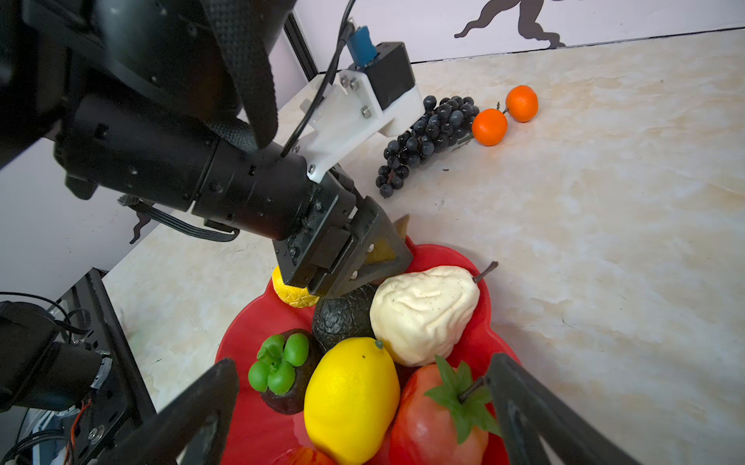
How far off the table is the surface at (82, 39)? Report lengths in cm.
25.6 cm
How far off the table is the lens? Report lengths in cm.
24.9 cm
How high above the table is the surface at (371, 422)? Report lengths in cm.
5.8 cm
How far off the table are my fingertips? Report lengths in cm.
15.0 cm
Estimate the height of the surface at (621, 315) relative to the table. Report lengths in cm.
0.0 cm
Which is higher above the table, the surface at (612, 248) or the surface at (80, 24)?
the surface at (80, 24)
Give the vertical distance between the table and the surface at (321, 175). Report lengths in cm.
16.0 cm
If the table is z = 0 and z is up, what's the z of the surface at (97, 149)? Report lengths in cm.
22.8 cm
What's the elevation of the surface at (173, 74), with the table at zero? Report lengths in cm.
23.7 cm
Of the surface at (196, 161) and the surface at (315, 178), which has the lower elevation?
the surface at (315, 178)
